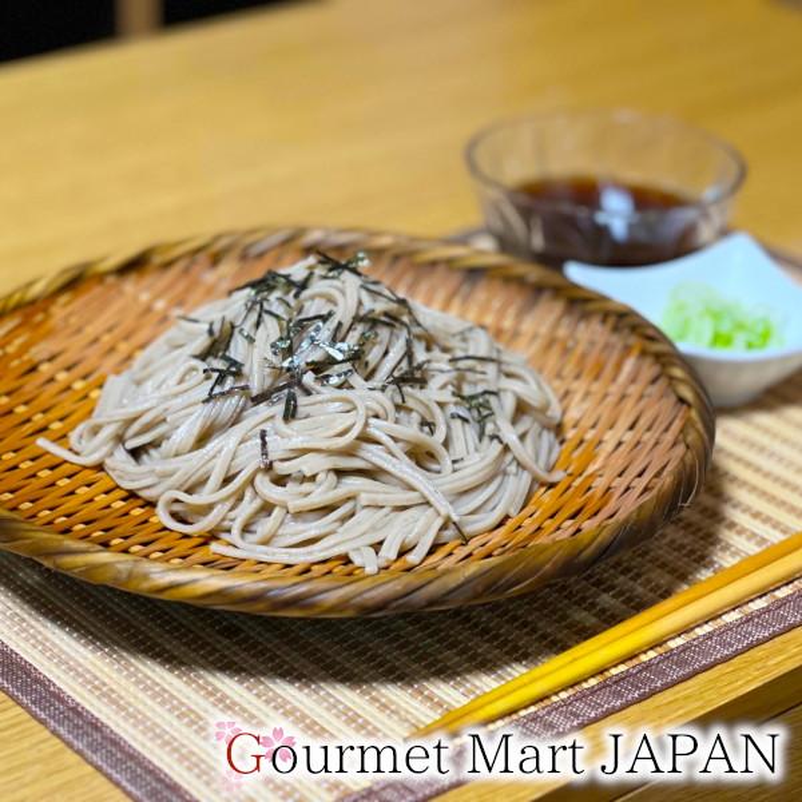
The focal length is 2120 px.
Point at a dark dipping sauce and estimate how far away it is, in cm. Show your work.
Pixel: (604, 221)
Endpoints: (495, 231), (714, 226)
Size in pixels = √((714 - 495)² + (231 - 226)²) = 219 px
Physical size ≈ 8.8 cm
Depth = focal length · physical size / size in pixels = 2120 · 8.8 / 219 = 85.2 cm
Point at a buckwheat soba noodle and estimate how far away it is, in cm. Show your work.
Pixel: (325, 423)
Endpoints: (40, 443), (554, 427)
Size in pixels = √((554 - 40)² + (443 - 427)²) = 514 px
Physical size ≈ 17.0 cm
Depth = focal length · physical size / size in pixels = 2120 · 17.0 / 514 = 70.1 cm
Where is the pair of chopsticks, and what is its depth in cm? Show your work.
Pixel: (632, 634)
Endpoints: (416, 733), (801, 551)
Size in pixels = √((801 - 416)² + (733 - 551)²) = 426 px
Physical size ≈ 13.4 cm
Depth = focal length · physical size / size in pixels = 2120 · 13.4 / 426 = 66.7 cm
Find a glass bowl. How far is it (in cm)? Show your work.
Pixel: (602, 187)
Endpoints: (476, 182), (735, 190)
Size in pixels = √((735 - 476)² + (190 - 182)²) = 259 px
Physical size ≈ 11.0 cm
Depth = focal length · physical size / size in pixels = 2120 · 11.0 / 259 = 90.0 cm
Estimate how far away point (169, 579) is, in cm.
62.3
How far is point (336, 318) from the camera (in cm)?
71.3
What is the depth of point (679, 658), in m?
0.659
